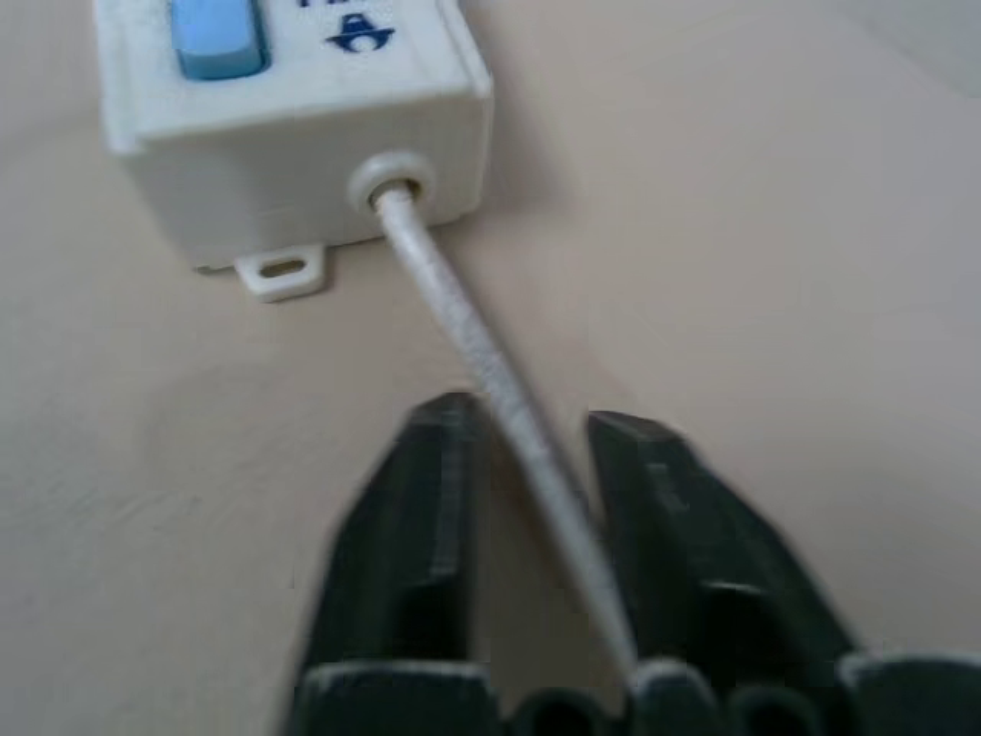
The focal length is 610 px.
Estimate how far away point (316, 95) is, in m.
0.103
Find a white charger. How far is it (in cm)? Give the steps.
Position in the image: (261, 115)
Edges: (112, 150), (486, 150)
Span in the image = 486 - 112 = 374 px
Real span: about 6.5 cm
Distance = focal length * real span / span in the image = 610 * 6.5 / 374 = 10.6 cm
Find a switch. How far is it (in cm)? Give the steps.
Position in the image: (216, 34)
Edges: (172, 40), (262, 40)
Span in the image = 262 - 172 = 90 px
Real span: about 1.5 cm
Distance = focal length * real span / span in the image = 610 * 1.5 / 90 = 10.2 cm
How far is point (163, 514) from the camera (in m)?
0.108
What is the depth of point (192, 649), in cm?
9.8
